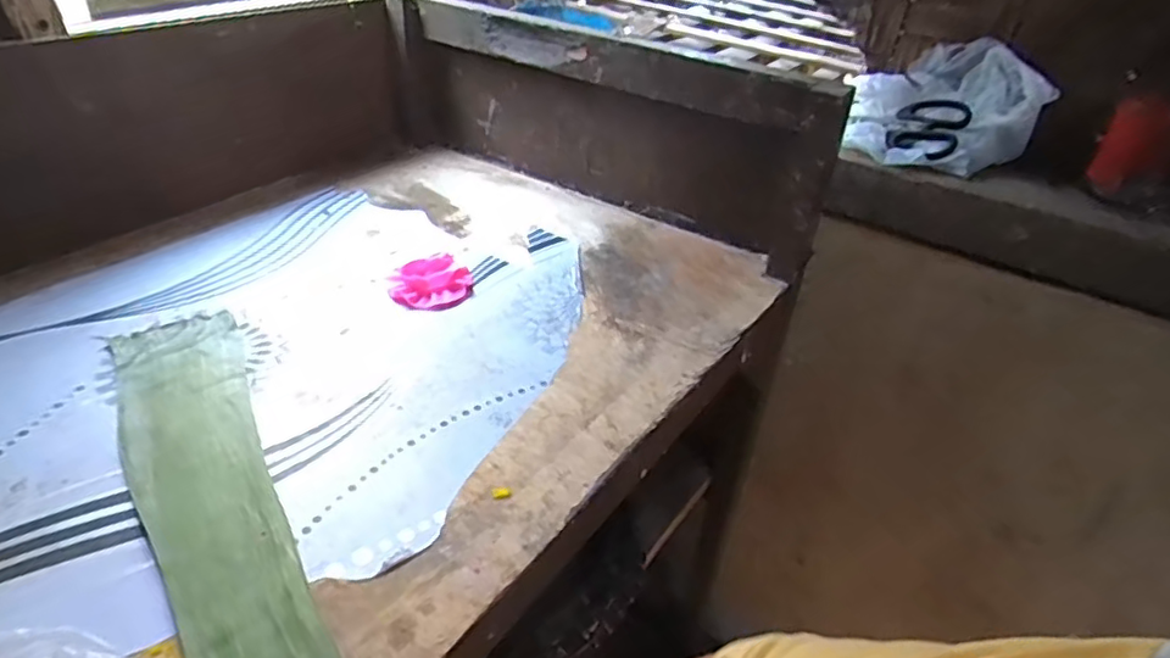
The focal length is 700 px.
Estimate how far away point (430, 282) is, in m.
0.636
